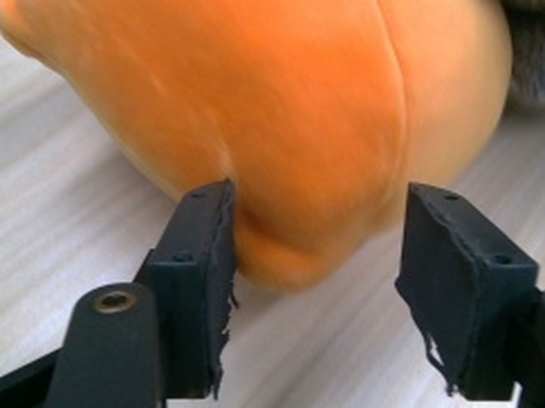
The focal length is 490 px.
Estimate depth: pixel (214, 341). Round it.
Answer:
Approximately 3 inches.
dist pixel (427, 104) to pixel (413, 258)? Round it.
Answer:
Approximately 2 inches.
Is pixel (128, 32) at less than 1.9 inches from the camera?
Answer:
No.
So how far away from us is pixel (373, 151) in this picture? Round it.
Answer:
Approximately 5 inches.
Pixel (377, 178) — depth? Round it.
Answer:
Approximately 5 inches.
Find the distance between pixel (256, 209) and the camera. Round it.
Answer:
Approximately 4 inches.
